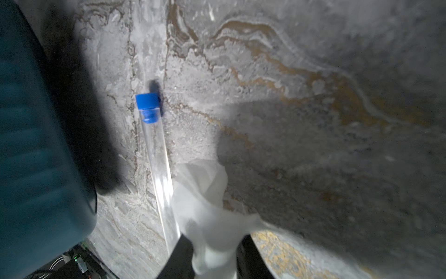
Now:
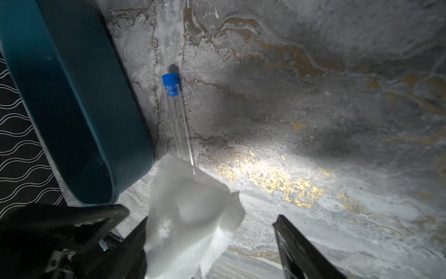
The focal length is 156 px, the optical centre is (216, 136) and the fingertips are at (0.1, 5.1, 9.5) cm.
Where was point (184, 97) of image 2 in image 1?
[166, 125]
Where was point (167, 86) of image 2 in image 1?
[142, 111]
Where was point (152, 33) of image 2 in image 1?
[128, 37]
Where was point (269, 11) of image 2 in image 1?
[295, 14]
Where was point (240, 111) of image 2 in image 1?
[239, 157]
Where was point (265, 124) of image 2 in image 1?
[277, 183]
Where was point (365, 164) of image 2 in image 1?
out of view
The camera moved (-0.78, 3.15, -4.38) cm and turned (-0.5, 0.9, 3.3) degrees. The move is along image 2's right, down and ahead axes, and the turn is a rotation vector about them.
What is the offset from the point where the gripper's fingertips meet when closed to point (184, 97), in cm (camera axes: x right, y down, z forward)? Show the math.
Match in image 1: (166, 125)
Lens distortion: small, but non-square pixels can throw off triangulation
Depth ~ 16.7 cm
Right of the camera ~ -3.4 cm
Down from the camera ~ -3.9 cm
From the fingertips = (right, down, depth) - fingertips = (-3.4, -3.9, 16.7) - (0.1, 5.1, 9.5) = (-3.5, -9.0, 7.2) cm
Would the fingertips close on that exact spot? no
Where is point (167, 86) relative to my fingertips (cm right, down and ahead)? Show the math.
Match in image 1: (142, 111)
Lens distortion: small
Corrected for the turn = (142, 111) rotated by (0.5, -0.9, -3.3) degrees = (138, 114)
Parallax in x = 138 - 167 = -29 px
Pixels from centre = 138 - 216 = -78 px
Depth = (focal length * move right - pixels from centre * move ahead) / parallax = (156 * (-0.78) - (-78) * (-4.38)) / (-29) = (-121.68 - 341.64) / (-29) = -463.32 / (-29) = 16.0 cm
Right of the camera ~ -5.0 cm
Down from the camera ~ -4.8 cm
From the fingertips = (right, down, depth) - fingertips = (-5.0, -4.8, 16.0) - (0.1, 5.1, 9.5) = (-5.1, -9.9, 6.5) cm
Would the fingertips close on that exact spot? no
